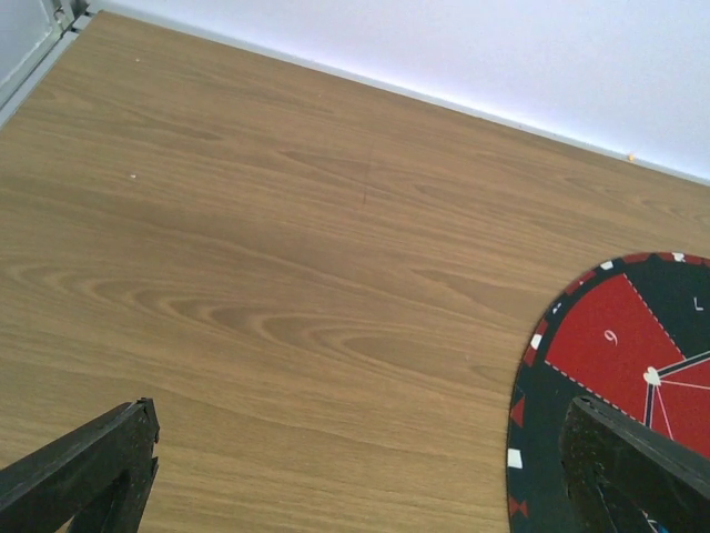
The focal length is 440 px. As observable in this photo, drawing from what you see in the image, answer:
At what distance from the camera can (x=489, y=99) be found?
0.492 m

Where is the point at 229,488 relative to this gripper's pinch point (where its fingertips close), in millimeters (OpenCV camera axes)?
(-73, 91, 155)

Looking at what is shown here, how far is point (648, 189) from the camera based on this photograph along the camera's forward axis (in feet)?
1.578

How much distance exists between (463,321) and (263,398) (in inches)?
6.38

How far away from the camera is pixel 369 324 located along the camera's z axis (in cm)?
32.2

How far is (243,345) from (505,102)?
40.0 cm

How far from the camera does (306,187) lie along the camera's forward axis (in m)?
0.373

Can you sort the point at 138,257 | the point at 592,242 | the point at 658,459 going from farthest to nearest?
1. the point at 592,242
2. the point at 138,257
3. the point at 658,459

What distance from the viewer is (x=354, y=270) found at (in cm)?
34.2

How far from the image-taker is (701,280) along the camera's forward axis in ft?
1.392

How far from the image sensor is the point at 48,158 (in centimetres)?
33.1

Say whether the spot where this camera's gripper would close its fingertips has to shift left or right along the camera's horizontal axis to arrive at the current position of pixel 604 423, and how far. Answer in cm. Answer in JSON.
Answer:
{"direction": "right", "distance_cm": 4.5}

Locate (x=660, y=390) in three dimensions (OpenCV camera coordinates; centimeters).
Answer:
(24.9, 9.6, 34.9)

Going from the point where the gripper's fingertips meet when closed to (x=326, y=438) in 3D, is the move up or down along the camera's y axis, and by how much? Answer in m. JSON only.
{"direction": "down", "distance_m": 0.072}

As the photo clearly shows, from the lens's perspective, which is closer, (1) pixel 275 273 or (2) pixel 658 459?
(2) pixel 658 459

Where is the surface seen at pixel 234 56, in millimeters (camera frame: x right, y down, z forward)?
(-120, -217, 437)

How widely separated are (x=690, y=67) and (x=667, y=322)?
25.6cm

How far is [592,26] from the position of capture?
410 millimetres

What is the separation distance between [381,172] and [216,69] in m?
0.192

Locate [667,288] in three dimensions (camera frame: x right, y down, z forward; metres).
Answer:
(0.298, 0.016, 0.408)

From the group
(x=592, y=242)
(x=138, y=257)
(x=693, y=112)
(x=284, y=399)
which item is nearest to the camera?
(x=284, y=399)

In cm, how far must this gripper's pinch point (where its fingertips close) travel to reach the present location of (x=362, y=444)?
19.9

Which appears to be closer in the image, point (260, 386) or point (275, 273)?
point (260, 386)

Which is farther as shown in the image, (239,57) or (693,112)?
(693,112)

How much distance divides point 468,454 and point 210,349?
186 mm

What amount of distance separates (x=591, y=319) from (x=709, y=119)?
29.6cm

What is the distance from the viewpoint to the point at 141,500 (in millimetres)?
88
